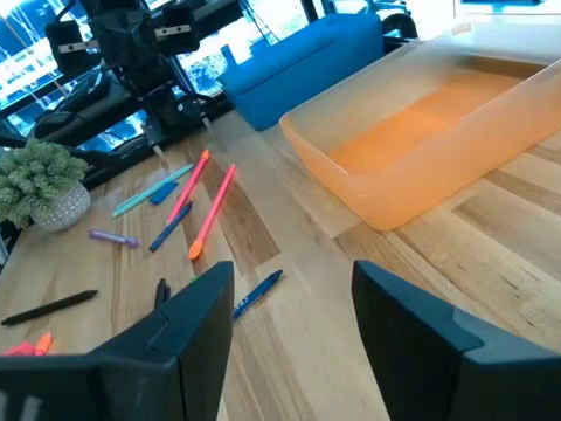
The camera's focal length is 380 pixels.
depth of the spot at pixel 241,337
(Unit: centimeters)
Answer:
29.8 cm
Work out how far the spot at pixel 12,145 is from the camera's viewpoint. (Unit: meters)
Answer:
0.627 m
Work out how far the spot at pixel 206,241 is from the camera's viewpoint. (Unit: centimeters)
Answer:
42.2 cm
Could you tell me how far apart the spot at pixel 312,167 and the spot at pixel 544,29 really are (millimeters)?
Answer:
256 mm
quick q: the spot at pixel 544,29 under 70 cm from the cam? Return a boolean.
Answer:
true
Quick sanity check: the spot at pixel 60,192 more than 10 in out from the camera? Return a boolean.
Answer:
true
